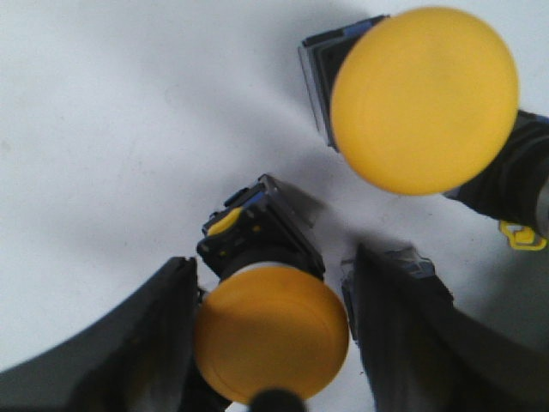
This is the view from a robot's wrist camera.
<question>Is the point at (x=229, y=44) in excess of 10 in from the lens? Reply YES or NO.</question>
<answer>NO</answer>
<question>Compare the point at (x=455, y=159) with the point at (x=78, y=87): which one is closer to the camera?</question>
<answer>The point at (x=455, y=159)</answer>
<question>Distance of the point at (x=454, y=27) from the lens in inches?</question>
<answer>3.2 in</answer>
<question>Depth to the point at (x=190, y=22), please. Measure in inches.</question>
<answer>5.8 in</answer>
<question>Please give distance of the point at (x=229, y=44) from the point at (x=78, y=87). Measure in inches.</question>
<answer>2.2 in</answer>
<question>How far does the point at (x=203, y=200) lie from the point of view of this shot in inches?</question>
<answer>6.6 in</answer>
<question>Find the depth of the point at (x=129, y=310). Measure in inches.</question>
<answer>3.5 in</answer>
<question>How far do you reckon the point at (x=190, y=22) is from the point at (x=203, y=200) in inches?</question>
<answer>2.6 in</answer>
